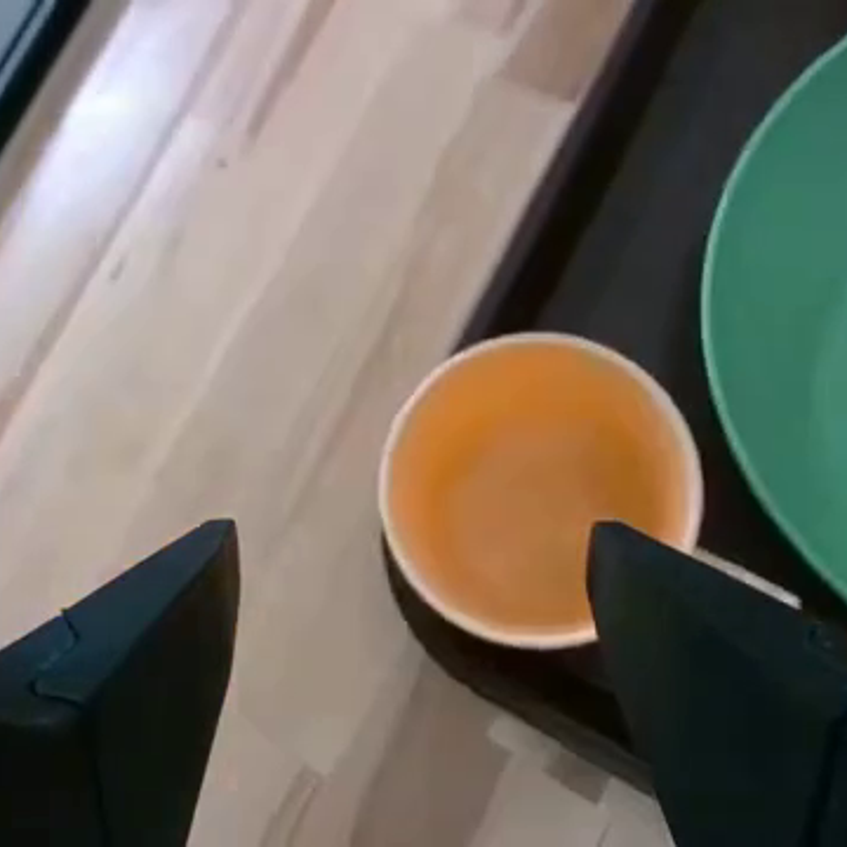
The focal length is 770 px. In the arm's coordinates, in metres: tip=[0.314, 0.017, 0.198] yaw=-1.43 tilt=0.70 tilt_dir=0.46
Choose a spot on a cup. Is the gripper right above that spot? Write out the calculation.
Cup: pixel (556, 408)
Spot straight below the gripper: (516, 629)
Gap right in the image ~ 0.020 m
Gap up in the image ~ 0.066 m
Image right, in the arm's axes = (cos(yaw), sin(yaw)) = (cos(-1.43), sin(-1.43)) = (0.140, -0.990)
Image up, in the arm's axes = (-sin(yaw), cos(yaw)) = (0.990, 0.140)
Move = gap right * image right + gap up * image up = 0.020 * (0.140, -0.990) + 0.066 * (0.990, 0.140) = (0.068, -0.011) m
Target = tip + move = (0.314, 0.017) + (0.068, -0.011) = (0.382, 0.006) m
Distance to move = sqrt(0.068**2 + (-0.011)**2) = 0.069 m
Lined up (within 0.02 m)? 0.069 >= 0.02, so no
